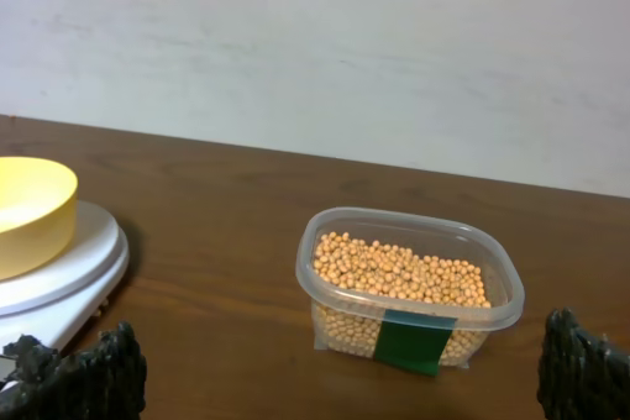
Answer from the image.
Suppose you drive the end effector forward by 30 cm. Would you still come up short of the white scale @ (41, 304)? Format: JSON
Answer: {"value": false}
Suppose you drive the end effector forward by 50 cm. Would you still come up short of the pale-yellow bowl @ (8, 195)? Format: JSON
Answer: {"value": false}
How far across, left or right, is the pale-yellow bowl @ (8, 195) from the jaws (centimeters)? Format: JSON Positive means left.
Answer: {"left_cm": 26.5}
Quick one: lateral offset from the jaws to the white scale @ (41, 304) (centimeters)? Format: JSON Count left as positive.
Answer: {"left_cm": 19.9}
